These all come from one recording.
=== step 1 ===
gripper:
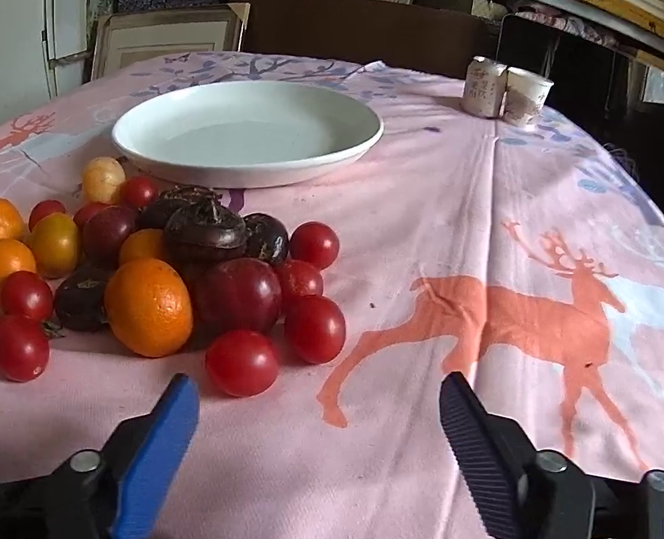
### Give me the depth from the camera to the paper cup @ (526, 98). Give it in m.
0.535 m

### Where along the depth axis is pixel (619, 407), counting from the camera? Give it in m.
0.173 m

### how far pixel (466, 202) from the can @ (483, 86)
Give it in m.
0.333 m

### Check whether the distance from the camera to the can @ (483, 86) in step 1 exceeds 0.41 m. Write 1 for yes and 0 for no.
1

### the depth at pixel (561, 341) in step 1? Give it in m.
0.213 m

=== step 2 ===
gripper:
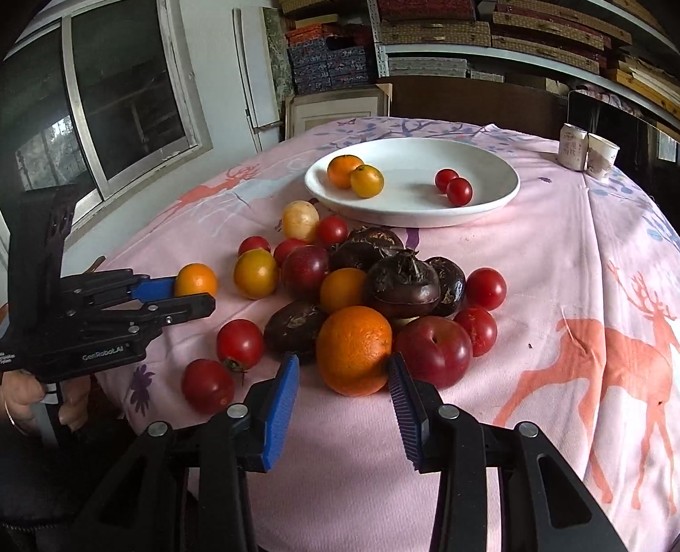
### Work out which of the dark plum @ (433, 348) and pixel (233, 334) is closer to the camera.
the dark plum @ (433, 348)

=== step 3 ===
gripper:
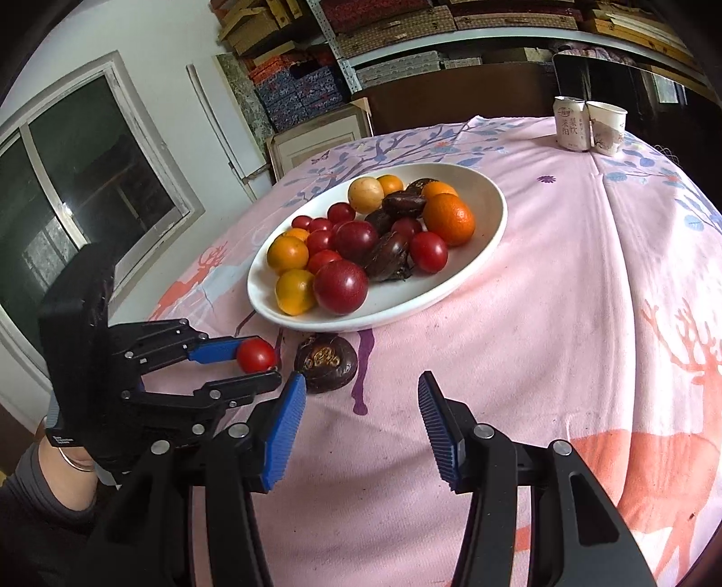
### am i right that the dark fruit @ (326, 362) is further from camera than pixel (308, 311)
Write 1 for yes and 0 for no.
0

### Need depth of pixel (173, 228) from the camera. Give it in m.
1.131 m

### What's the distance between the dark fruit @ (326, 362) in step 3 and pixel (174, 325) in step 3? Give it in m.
0.132 m

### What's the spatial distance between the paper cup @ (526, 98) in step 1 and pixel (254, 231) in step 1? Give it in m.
0.514 m

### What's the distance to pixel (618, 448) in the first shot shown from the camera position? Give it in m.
0.151 m

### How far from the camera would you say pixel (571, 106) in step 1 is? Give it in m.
1.117 m

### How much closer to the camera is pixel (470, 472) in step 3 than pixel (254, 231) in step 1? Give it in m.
0.162 m

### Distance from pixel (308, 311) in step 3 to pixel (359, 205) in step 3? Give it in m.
0.133 m

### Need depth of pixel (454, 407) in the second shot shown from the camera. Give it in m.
0.074 m

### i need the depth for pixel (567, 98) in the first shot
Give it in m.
1.108 m

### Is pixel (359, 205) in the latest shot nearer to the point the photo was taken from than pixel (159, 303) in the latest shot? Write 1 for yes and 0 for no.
1

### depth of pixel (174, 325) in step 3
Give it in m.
0.188 m

